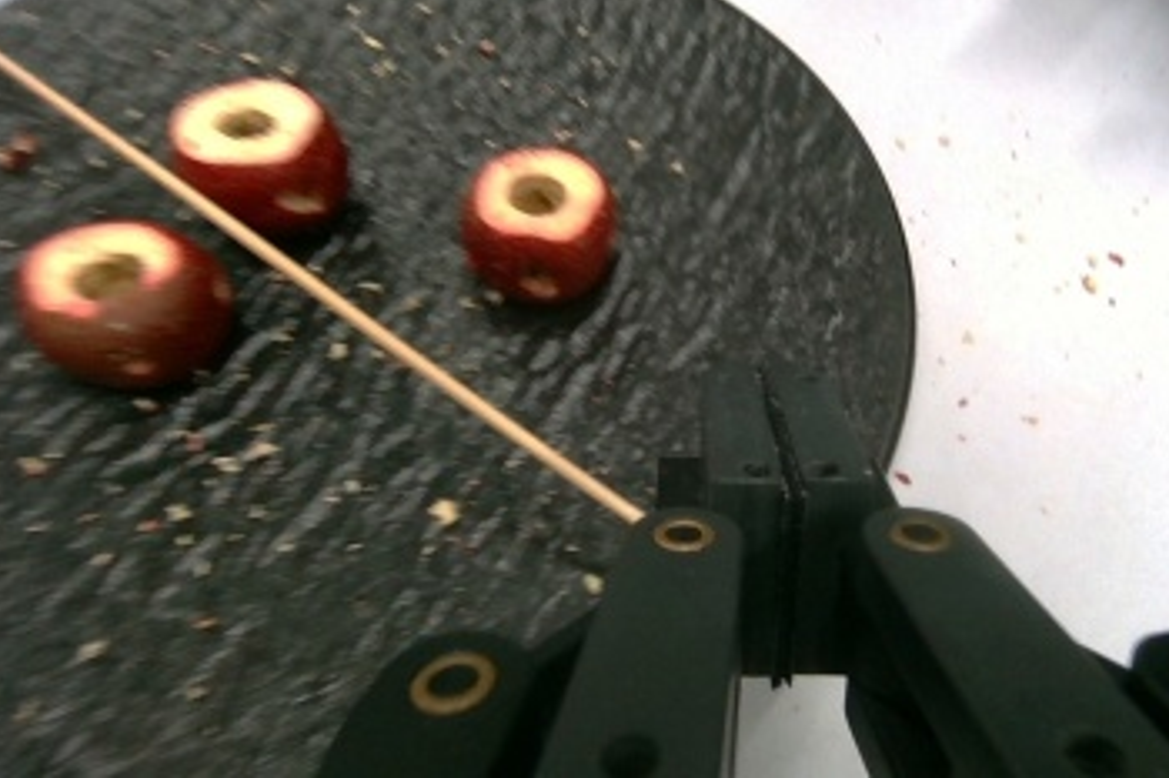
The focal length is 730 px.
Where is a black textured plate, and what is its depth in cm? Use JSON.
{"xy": [215, 559], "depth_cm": 11.5}
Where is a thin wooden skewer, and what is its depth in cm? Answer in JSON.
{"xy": [536, 449], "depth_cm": 13.1}
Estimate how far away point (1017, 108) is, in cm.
21.0
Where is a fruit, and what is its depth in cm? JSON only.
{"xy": [121, 288], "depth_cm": 12.2}
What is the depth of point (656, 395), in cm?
13.9
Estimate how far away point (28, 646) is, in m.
0.102
